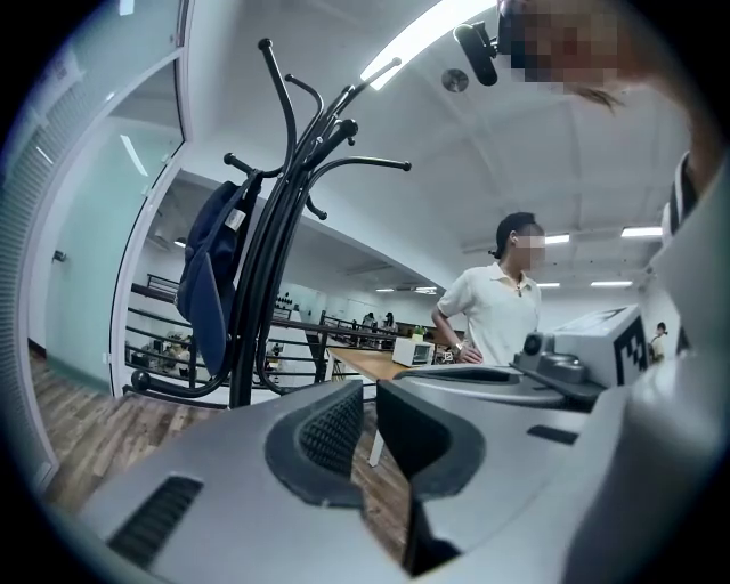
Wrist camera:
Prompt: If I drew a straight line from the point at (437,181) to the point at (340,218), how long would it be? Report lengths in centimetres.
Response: 184.7 centimetres.

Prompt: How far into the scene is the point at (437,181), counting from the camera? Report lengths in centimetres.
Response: 251.1 centimetres.

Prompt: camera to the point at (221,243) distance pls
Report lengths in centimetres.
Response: 18.7 centimetres.

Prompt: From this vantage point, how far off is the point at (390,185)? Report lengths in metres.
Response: 2.581 metres.

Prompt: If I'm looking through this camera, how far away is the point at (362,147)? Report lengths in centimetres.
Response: 207.2 centimetres.

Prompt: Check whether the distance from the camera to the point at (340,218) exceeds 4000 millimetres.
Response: Nope.

